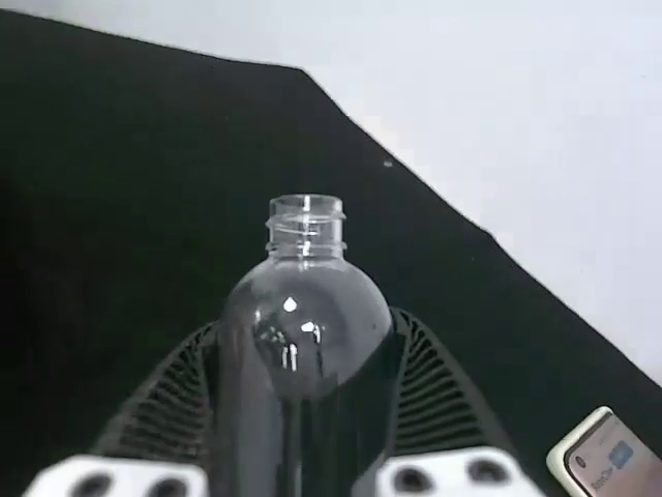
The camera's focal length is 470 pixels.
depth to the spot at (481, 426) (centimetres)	9
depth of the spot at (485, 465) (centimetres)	8
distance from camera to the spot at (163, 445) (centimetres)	9
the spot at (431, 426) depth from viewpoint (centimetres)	9
